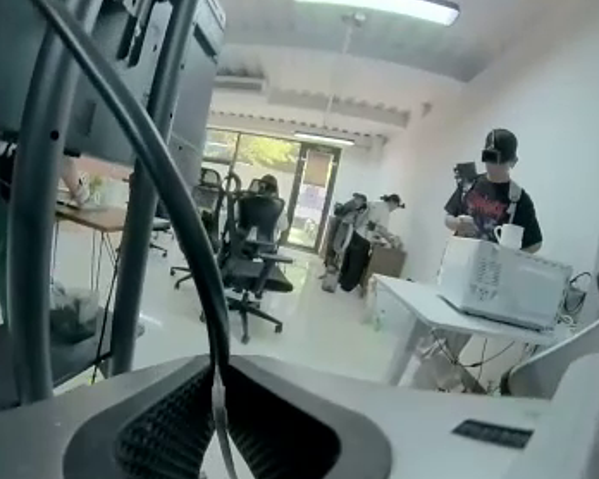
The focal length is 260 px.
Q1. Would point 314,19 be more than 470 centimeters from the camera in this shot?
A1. no

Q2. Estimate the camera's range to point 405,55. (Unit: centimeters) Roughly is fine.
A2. 262 centimeters

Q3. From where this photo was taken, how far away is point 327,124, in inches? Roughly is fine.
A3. 184 inches

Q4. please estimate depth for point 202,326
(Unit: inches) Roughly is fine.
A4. 71 inches

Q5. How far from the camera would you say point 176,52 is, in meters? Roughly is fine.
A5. 0.34 meters

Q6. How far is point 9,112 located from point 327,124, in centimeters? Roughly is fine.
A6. 500 centimeters

